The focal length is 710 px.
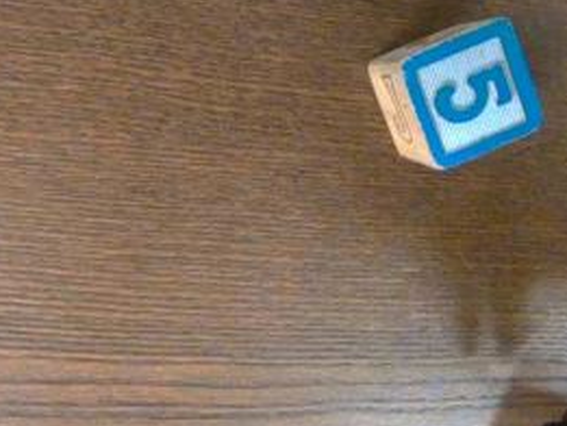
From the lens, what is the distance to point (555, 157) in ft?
0.712

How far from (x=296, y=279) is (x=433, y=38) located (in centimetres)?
7.9

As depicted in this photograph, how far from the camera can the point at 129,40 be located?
0.192 meters

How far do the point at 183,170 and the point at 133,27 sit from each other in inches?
1.68

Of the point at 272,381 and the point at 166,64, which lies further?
the point at 272,381

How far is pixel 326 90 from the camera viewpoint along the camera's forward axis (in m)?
0.203

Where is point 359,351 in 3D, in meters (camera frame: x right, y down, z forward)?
(0.023, 0.042, 0.219)

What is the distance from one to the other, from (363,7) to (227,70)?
0.043 metres

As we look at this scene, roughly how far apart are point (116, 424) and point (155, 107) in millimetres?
96

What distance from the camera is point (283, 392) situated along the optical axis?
0.218 meters

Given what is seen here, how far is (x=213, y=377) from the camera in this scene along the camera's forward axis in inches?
8.43

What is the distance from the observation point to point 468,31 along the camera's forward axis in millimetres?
175

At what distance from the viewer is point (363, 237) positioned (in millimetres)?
213

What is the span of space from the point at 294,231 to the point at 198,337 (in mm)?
43

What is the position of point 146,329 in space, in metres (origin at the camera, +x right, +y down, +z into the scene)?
(-0.041, 0.034, 0.208)

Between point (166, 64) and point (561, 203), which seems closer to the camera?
point (166, 64)

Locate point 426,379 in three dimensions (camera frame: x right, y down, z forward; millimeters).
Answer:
(44, 51, 224)

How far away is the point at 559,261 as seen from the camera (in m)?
0.223

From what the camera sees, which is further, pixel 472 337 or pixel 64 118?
pixel 472 337

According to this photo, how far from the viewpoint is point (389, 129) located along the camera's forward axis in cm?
20.8

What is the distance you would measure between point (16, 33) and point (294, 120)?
0.081 meters
